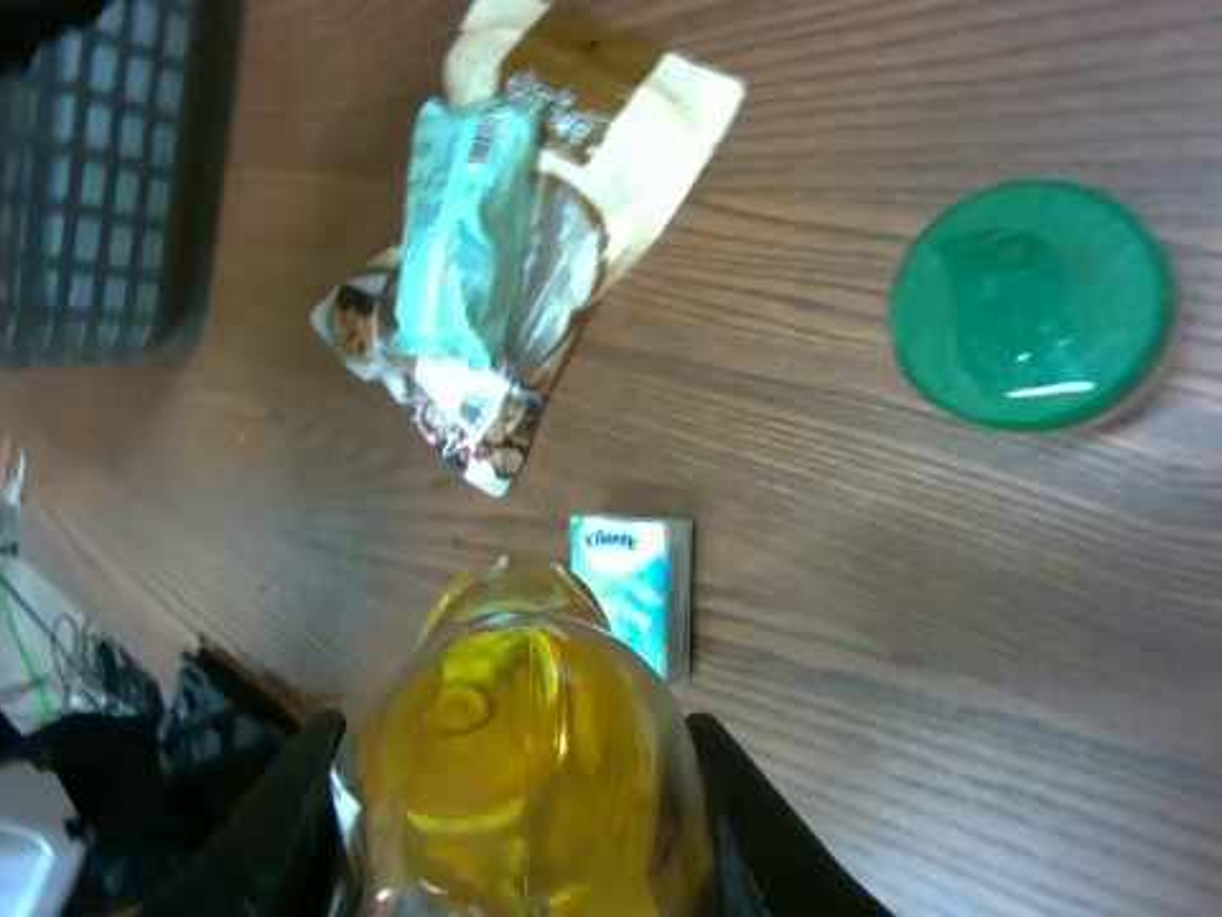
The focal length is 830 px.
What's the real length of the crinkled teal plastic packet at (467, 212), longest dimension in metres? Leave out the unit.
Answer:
0.119
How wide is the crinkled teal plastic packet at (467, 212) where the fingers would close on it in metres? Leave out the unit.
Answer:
0.058
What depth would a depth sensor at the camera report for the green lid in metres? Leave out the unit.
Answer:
0.211
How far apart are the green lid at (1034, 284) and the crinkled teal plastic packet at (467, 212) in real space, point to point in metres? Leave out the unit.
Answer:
0.234
